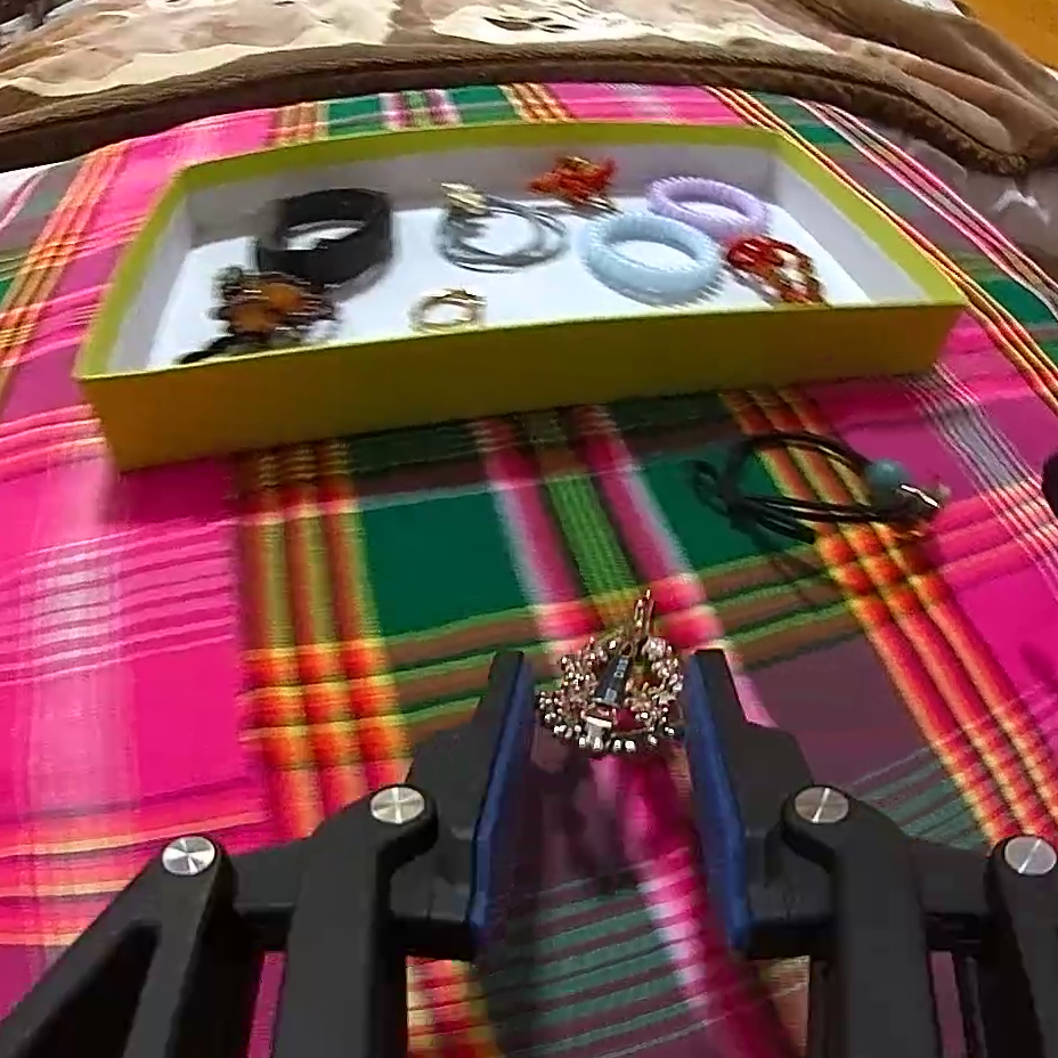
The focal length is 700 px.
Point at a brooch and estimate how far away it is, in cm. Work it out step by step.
Pixel: (618, 691)
Edges: (591, 642), (636, 753)
Size in the image = √((636 - 591)² + (753 - 642)²) = 120 px
Actual size ≈ 2.4 cm
Depth = focal length × actual size / size in the image = 700 × 2.4 / 120 = 14.0 cm
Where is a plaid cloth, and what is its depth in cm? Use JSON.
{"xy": [35, 665], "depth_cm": 12.5}
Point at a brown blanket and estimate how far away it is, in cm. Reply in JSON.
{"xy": [719, 1], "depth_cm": 113.8}
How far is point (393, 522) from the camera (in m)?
0.169
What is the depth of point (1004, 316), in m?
0.279
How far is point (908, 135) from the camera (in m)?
0.612
